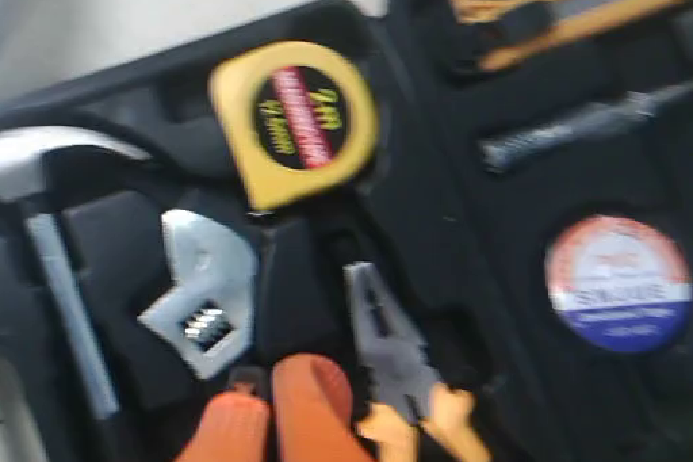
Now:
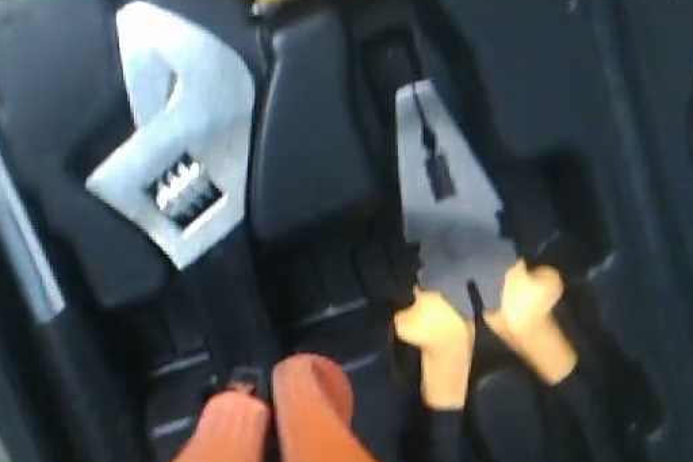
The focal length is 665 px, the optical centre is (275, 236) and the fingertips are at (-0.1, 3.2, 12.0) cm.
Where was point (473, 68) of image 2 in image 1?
[395, 255]
